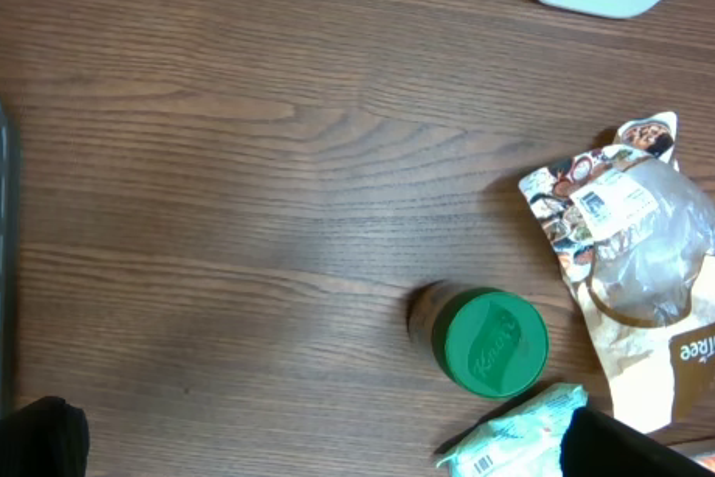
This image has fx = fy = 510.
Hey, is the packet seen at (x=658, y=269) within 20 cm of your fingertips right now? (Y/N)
N
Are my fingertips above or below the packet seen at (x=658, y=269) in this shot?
below
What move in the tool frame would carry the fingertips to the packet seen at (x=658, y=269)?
24.1 cm to the right, 9.8 cm down, 24.5 cm forward
